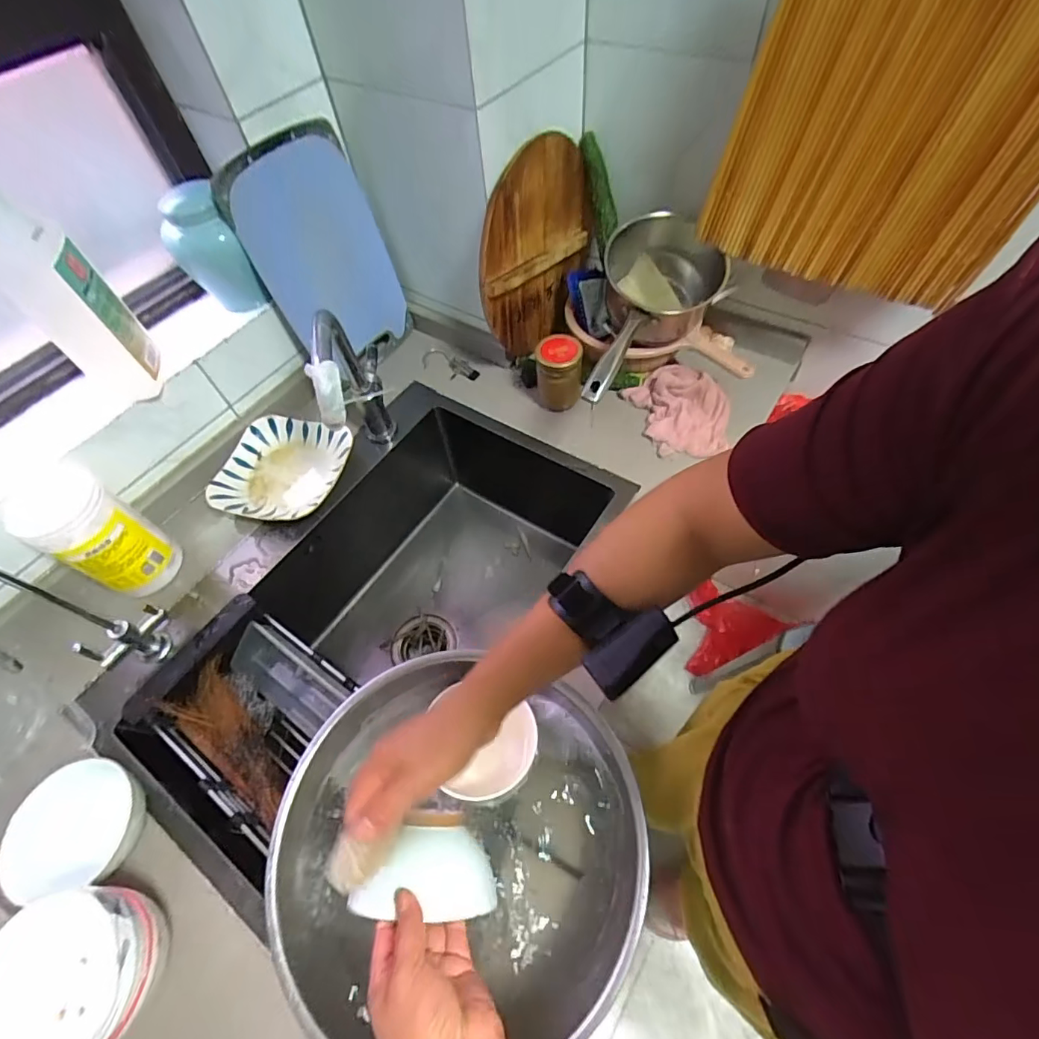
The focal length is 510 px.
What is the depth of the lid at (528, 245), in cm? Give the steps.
Endpoints: (552, 130), (513, 361)
True span ≈ 36.2 cm
Apparent span = sqrt((552 - 513)^2 + (361 - 130)^2) = 234 px
Distance from the camera = focal length * true span / apparent span = 510 * 36.2 / 234 = 78.9 cm
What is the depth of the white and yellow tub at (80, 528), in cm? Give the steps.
Endpoints: (12, 486), (176, 576)
True span ≈ 24.2 cm
Apparent span = sqrt((176 - 12)^2 + (576 - 486)^2) = 187 px
Distance from the camera = focal length * true span / apparent span = 510 * 24.2 / 187 = 66.0 cm
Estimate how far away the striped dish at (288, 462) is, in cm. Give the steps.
Endpoints: (206, 499), (351, 431)
True span ≈ 25.0 cm
Apparent span = sqrt((351 - 206)^2 + (499 - 431)^2) = 160 px
Distance from the camera = focal length * true span / apparent span = 510 * 25.0 / 160 = 79.7 cm
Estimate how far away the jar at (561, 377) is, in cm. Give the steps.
Endpoints: (558, 333), (558, 412)
True span ≈ 12.5 cm
Apparent span = 412 - 333 = 79 px
Distance from the camera = focal length * true span / apparent span = 510 * 12.5 / 79 = 80.7 cm
